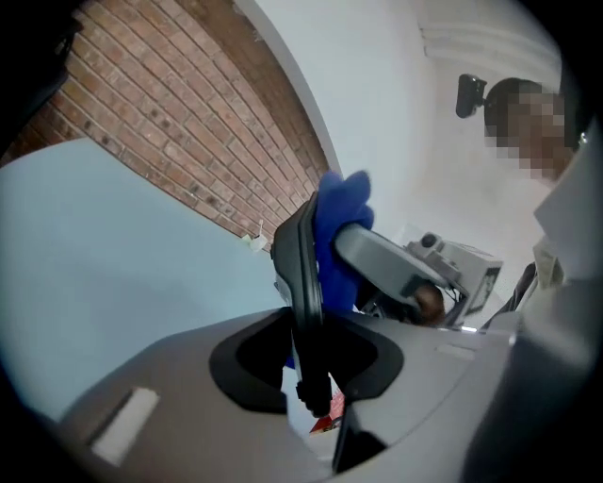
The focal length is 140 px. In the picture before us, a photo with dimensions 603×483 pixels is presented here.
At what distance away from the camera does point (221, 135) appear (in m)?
0.445

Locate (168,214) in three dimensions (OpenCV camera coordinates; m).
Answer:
(-0.452, -0.086, 0.379)

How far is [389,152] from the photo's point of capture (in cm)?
83.6

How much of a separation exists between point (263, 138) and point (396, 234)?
2.055 meters

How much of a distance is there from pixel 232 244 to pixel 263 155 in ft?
1.465

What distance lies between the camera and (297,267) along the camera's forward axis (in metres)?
0.100

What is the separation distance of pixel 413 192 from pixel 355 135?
5.031 feet

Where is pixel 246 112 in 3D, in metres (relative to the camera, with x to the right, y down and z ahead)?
(-0.217, -0.510, 0.437)

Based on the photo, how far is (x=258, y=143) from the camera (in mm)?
547

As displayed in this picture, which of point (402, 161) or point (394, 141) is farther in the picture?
point (402, 161)

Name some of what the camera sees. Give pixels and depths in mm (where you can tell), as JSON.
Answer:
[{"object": "black calculator", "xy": [303, 283], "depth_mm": 96}, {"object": "cloth", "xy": [340, 211]}]

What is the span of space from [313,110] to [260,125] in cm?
23.5

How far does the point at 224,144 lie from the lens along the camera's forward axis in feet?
1.551

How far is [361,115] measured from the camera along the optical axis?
21.85 inches

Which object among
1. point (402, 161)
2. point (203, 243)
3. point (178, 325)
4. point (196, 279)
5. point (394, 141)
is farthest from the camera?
point (402, 161)

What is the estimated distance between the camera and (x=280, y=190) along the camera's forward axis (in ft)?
2.493

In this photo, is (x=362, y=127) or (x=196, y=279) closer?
(x=196, y=279)

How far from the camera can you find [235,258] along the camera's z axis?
1.876 ft
